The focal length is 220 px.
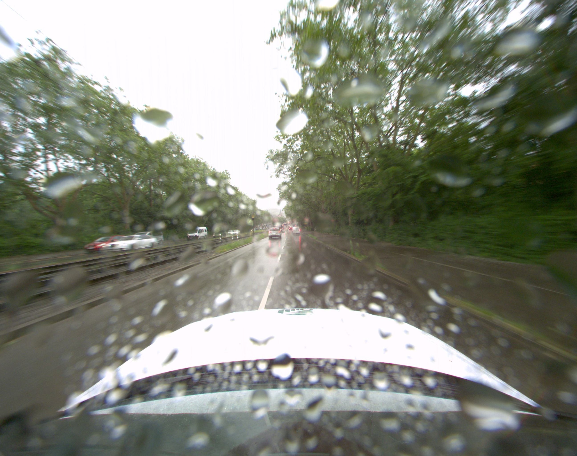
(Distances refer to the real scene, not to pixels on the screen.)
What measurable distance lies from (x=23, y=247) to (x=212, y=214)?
54.9 metres

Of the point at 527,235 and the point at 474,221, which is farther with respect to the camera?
the point at 474,221

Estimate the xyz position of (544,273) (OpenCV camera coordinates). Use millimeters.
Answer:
(6295, 1161, 5395)

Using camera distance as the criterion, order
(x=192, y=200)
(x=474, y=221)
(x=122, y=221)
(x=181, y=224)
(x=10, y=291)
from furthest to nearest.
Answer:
(x=192, y=200)
(x=181, y=224)
(x=122, y=221)
(x=474, y=221)
(x=10, y=291)

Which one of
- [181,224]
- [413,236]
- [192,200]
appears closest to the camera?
[413,236]

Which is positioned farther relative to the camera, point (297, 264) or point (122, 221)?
point (122, 221)

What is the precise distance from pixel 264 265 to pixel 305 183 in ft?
108

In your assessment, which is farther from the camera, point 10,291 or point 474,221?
point 474,221

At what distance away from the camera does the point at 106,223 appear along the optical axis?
29.9 meters

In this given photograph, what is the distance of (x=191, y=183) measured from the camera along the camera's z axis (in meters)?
51.2

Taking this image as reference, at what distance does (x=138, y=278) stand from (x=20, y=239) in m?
21.8

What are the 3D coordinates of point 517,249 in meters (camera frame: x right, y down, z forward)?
(7.38, 0.73, 7.07)

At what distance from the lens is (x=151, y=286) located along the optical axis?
5.88 metres

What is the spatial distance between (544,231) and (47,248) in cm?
3355

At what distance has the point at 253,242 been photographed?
23320mm

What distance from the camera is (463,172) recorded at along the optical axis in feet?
49.5

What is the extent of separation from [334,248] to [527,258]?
9.40 meters

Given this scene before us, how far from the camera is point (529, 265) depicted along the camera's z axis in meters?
6.31

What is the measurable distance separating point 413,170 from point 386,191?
3.08m

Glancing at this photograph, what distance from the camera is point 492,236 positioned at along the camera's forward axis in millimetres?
7961

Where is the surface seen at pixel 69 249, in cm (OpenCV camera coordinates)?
(-2312, 232, 2239)

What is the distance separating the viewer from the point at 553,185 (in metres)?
7.03

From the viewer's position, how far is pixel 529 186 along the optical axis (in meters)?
7.48
